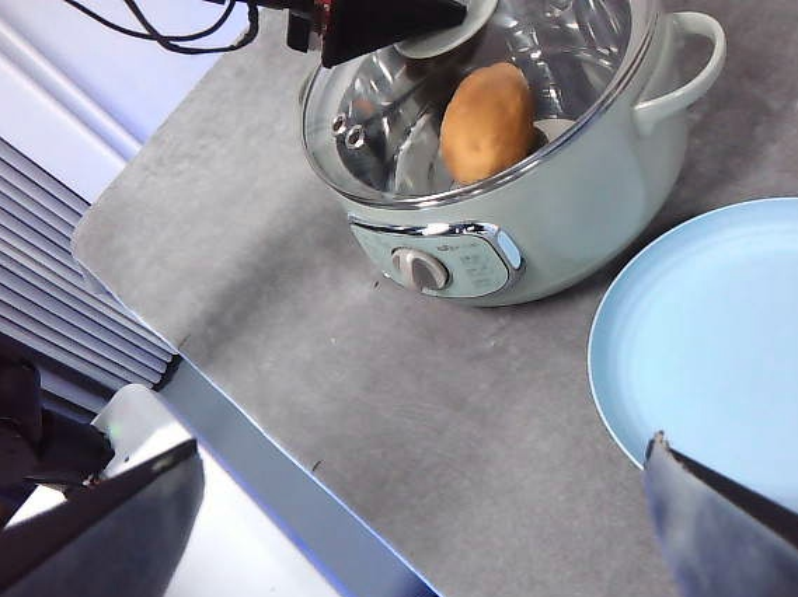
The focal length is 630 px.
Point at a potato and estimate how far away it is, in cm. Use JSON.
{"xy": [488, 118], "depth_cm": 41.7}
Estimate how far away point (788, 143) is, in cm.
43.5
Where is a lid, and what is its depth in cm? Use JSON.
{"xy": [389, 126], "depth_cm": 49.2}
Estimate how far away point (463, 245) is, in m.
0.38
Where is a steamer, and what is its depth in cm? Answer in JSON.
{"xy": [528, 210], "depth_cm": 36.1}
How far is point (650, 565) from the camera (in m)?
0.35
